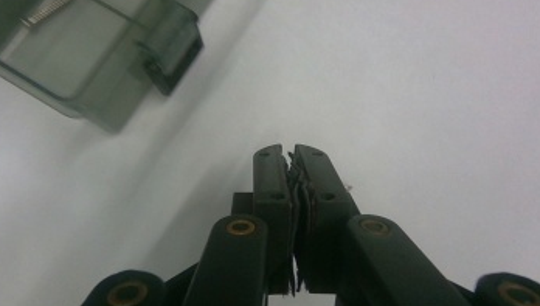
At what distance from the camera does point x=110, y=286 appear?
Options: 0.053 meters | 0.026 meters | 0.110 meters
0.053 meters
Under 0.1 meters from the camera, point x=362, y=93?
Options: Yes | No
No
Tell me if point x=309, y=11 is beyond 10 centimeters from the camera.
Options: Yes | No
Yes
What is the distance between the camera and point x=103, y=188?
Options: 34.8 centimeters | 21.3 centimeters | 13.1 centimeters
13.1 centimeters
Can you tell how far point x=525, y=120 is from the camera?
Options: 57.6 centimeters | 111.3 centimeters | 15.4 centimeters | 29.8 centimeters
15.4 centimeters
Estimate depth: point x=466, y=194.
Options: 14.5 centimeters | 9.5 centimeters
14.5 centimeters
